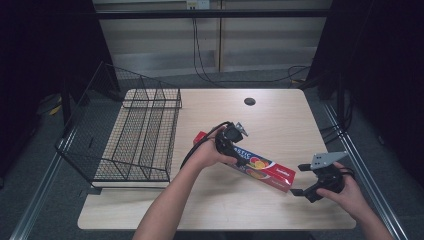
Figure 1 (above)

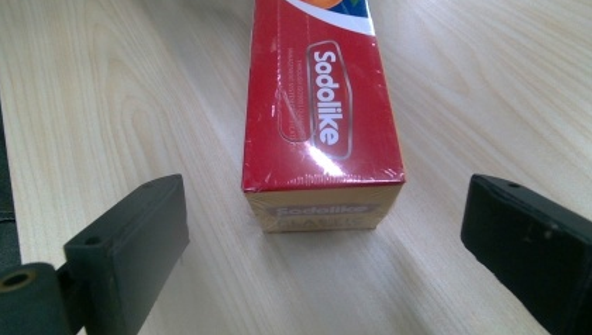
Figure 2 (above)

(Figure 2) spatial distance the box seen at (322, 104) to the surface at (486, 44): 5.7 inches
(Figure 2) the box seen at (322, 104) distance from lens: 4.2 inches
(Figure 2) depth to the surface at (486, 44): 7.3 inches
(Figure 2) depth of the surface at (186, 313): 4.9 inches
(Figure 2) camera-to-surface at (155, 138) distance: 6.5 inches
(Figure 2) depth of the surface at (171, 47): 7.9 inches
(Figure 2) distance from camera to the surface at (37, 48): 8.2 inches
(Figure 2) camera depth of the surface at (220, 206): 5.7 inches
